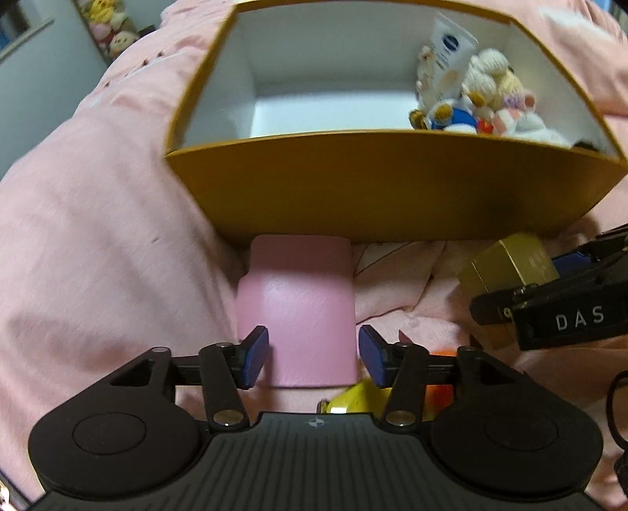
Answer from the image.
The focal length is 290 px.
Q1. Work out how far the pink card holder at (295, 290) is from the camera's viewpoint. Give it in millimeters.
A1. 191 mm

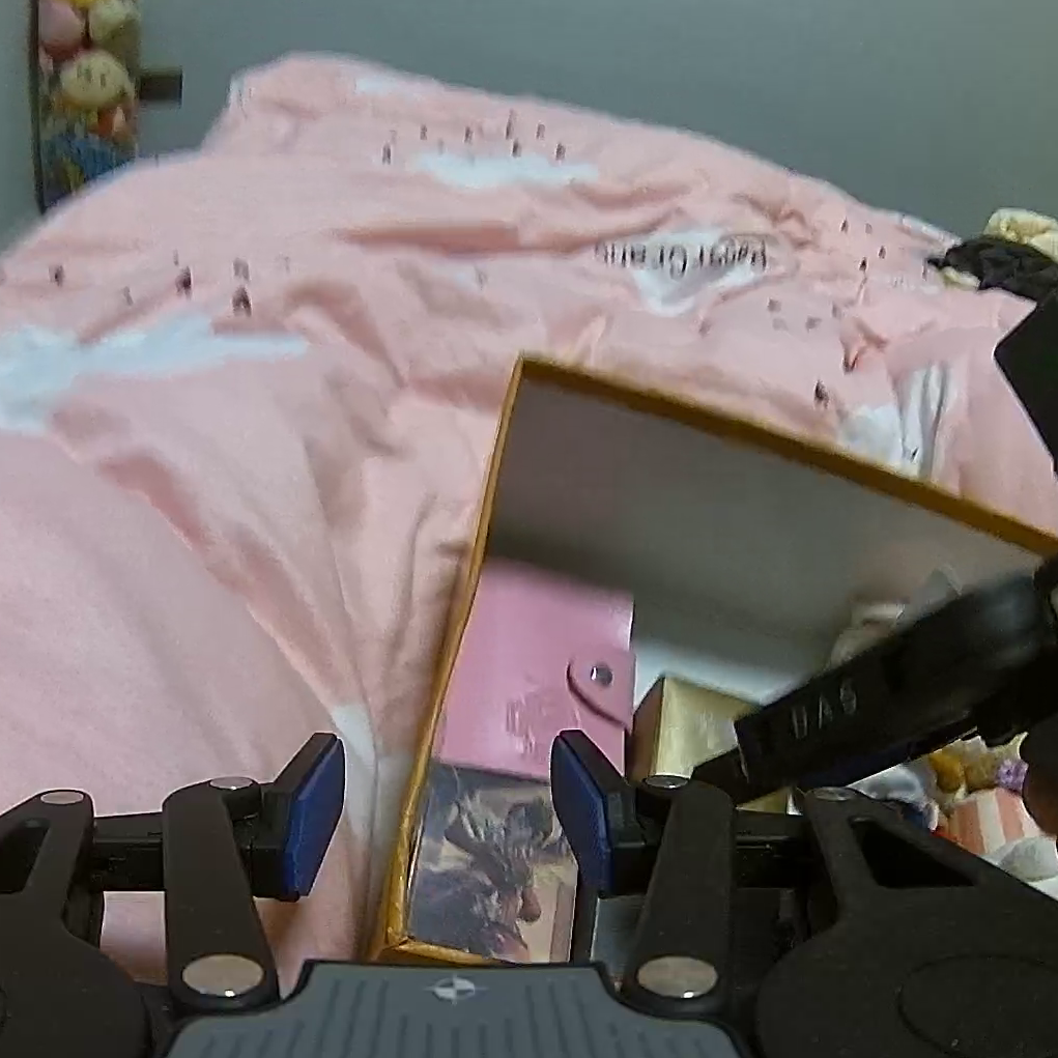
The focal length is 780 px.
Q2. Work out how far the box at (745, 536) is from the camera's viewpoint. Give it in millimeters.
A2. 325 mm

